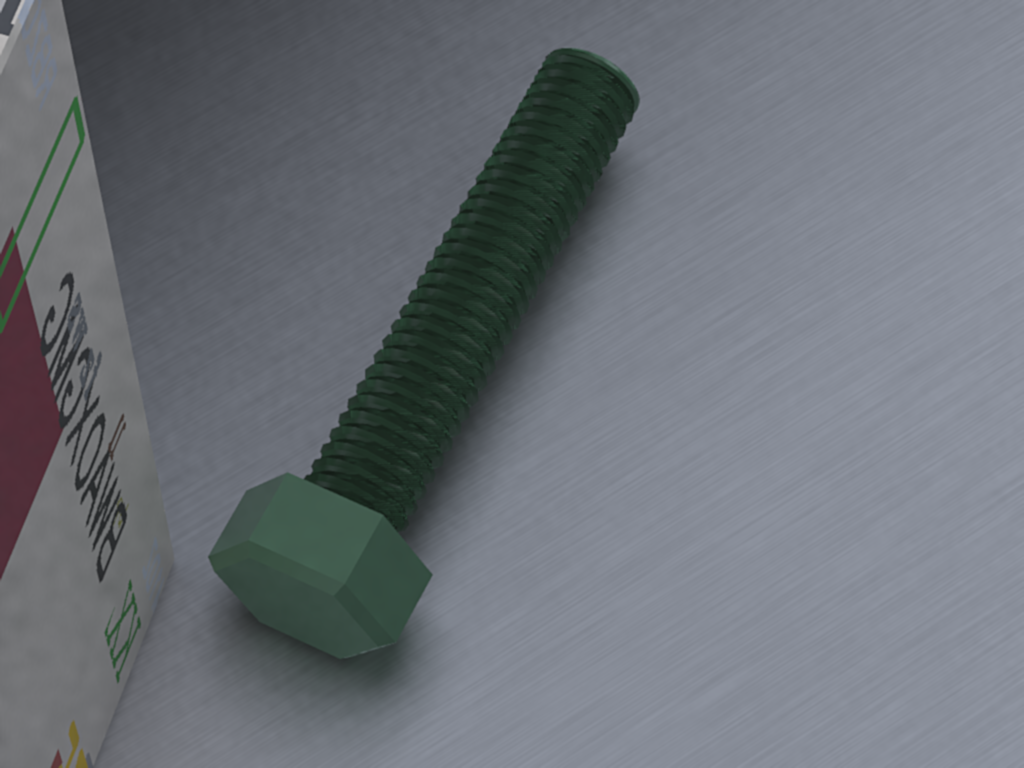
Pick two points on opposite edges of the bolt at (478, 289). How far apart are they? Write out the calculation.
Actual size ≈ 12.0 cm
Opposite edges: (283, 632), (609, 61)
Size in the image = √((609 − 283)² + (632 − 61)²) = 658 px
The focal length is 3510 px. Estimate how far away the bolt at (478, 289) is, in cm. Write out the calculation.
Distance = focal length × actual size / size in the image = 3510 × 12.0 / 658 = 64.0 cm
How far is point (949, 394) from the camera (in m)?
0.630
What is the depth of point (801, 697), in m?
0.604
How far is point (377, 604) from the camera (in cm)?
58.6
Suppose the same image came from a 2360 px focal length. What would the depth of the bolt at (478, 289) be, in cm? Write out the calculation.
Distance = focal length × actual size / size in the image = 2360 × 12.0 / 658 = 43.0 cm
